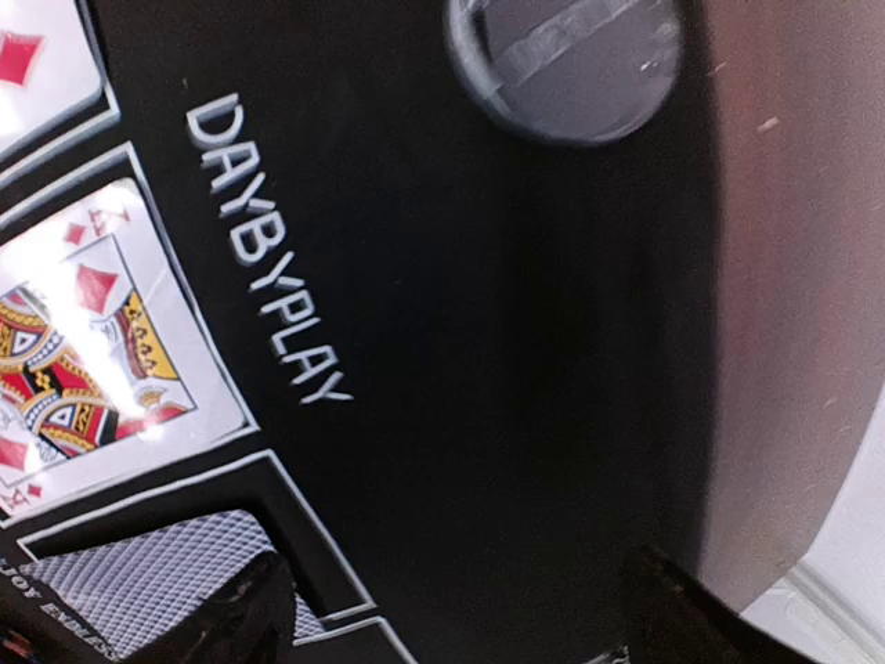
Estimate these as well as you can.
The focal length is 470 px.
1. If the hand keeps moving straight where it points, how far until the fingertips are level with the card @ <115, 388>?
approximately 1.3 centimeters
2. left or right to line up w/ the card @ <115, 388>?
left
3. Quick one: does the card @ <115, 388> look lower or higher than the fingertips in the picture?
higher
